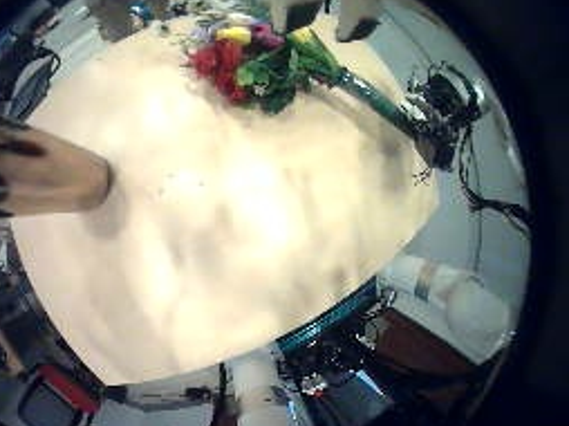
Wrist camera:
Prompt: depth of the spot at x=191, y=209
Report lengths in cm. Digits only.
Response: 23

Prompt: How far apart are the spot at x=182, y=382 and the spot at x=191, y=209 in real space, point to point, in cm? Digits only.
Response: 136

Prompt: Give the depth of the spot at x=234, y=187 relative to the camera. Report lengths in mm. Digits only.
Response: 259

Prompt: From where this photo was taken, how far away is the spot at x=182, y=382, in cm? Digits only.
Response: 66

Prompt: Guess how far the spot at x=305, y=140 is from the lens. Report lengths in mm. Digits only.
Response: 315

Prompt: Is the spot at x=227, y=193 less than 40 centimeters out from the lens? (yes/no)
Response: yes

